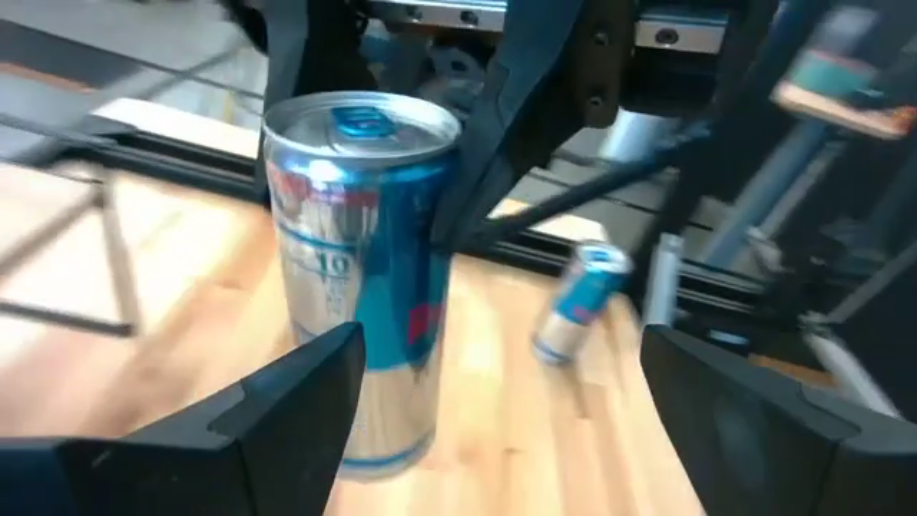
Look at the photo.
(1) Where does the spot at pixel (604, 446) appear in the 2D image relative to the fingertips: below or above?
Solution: In the 2D image, the spot at pixel (604, 446) is below the fingertips.
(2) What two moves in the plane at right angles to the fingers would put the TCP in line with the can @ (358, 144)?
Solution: Just 35 millimeters left and 44 millimeters up.
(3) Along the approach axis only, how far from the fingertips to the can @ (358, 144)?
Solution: I'd say 16 millimeters.
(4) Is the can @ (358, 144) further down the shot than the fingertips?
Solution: No.
